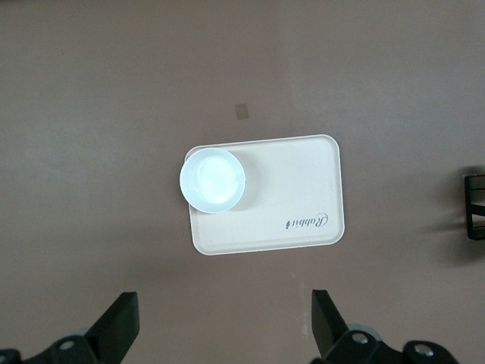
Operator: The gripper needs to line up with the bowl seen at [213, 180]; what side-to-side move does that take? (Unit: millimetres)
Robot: left: 52 millimetres
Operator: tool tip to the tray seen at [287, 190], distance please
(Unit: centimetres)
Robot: 43.9 centimetres
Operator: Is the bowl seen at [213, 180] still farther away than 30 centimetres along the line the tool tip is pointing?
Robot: yes
